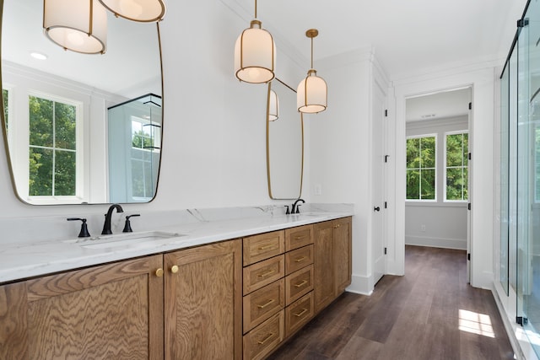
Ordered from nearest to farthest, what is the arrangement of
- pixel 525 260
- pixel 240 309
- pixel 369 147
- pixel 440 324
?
pixel 240 309, pixel 525 260, pixel 440 324, pixel 369 147

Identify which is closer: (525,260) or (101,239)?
(101,239)

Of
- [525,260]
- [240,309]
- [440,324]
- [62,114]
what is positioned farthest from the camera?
[440,324]

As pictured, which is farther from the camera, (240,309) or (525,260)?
(525,260)

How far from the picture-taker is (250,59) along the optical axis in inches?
72.1

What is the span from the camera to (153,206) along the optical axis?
1.74 m

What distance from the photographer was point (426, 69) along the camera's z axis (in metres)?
3.70

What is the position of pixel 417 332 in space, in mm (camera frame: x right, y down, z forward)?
(1125, 1167, 2260)

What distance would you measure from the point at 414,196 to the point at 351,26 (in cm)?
439

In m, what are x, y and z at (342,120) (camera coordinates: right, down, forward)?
(0.82, -0.67, 3.31)

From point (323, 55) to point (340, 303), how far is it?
266cm

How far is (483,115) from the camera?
3367mm

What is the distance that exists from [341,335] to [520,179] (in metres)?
1.74

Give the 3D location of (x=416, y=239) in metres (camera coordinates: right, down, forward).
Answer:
(2.95, 1.21, 5.97)

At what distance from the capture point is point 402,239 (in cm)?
386

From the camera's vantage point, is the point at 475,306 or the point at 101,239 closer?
the point at 101,239

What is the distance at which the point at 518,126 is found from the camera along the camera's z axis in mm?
2316

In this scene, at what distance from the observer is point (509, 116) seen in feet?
9.11

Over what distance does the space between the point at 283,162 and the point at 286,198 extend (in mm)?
372

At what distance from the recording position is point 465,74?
137 inches

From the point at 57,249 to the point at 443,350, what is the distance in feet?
7.70

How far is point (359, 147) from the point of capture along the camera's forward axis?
10.5ft

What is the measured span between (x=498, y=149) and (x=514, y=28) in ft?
4.05
